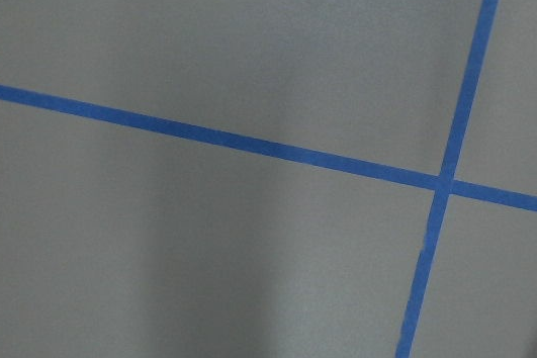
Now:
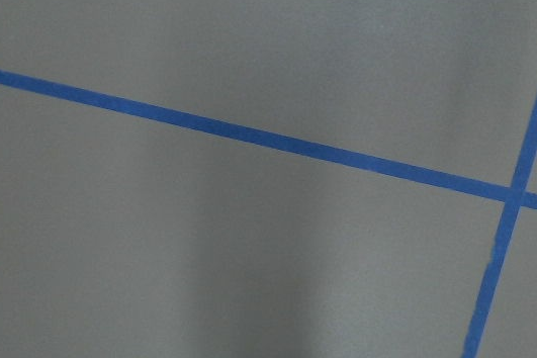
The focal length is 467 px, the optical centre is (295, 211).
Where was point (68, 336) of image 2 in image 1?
[7, 339]
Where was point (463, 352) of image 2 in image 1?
[400, 337]
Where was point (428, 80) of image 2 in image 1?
[357, 73]
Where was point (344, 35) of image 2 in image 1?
[274, 31]
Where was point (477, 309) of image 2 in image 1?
[412, 295]
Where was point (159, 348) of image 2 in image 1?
[101, 347]
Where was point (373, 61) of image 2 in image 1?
[303, 55]
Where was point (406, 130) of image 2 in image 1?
[337, 123]
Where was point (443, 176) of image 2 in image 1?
[375, 167]
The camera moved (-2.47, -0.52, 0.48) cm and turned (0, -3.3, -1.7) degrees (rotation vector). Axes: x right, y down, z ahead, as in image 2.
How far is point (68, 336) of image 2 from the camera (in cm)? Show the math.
In image 1: (7, 339)
Lens distortion: small
Without the rotation = (7, 339) rotated by (0, 3.3, 1.7) degrees = (39, 327)
Parallax in x = 39 - 68 = -29 px
Pixels from centre = 39 - 295 = -256 px
Depth = (focal length * move right - pixels from centre * move ahead) / parallax = (467 * (-2.47) - (-256) * 0.48) / (-29) = (-1153.49 - (-122.88)) / (-29) = -1030.61 / (-29) = 35.5 cm
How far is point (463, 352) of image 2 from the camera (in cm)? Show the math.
In image 1: (400, 337)
Lens distortion: small
Without the rotation = (400, 337) rotated by (0, 3.3, 1.7) degrees = (425, 342)
Parallax in x = 425 - 463 = -38 px
Pixels from centre = 425 - 295 = 130 px
Depth = (focal length * move right - pixels from centre * move ahead) / parallax = (467 * (-2.47) - 130 * 0.48) / (-38) = (-1153.49 - 62.4) / (-38) = -1215.89 / (-38) = 32.0 cm
